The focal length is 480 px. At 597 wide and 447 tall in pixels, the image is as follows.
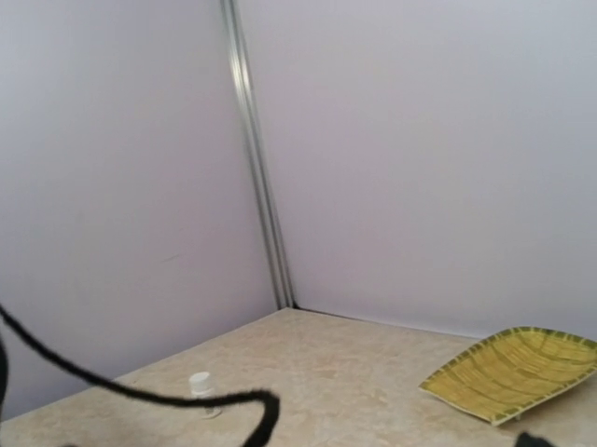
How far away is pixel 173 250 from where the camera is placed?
3.133 ft

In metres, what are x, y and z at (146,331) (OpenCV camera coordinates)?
(-0.293, 0.214, 0.915)

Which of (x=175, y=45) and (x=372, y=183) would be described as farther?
(x=175, y=45)

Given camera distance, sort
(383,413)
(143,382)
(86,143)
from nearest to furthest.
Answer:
(383,413)
(143,382)
(86,143)

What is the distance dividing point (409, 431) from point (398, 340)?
272 mm

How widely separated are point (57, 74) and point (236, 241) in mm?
510

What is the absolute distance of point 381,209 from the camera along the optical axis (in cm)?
84.7

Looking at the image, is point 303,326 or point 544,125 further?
point 303,326

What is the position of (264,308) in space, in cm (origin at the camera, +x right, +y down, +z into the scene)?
(-6.9, 19.9, 110.5)

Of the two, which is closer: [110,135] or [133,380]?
[133,380]

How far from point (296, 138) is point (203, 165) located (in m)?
0.21

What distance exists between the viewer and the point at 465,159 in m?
0.70

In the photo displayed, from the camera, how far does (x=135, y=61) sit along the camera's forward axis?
900 millimetres

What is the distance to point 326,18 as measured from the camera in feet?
2.76

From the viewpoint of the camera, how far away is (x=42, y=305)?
2.578 ft

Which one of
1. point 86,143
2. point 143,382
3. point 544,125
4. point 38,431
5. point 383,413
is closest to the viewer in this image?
point 383,413

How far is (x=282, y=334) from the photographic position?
2.966 ft

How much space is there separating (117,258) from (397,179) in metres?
0.54

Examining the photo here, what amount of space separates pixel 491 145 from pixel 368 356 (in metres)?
0.37

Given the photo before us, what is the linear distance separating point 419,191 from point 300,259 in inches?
14.58

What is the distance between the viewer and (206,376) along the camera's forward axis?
0.62 metres

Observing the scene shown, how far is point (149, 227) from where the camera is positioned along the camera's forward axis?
0.92m

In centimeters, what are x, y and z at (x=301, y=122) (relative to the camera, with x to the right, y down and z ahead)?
(1.6, -20.6, 95.6)
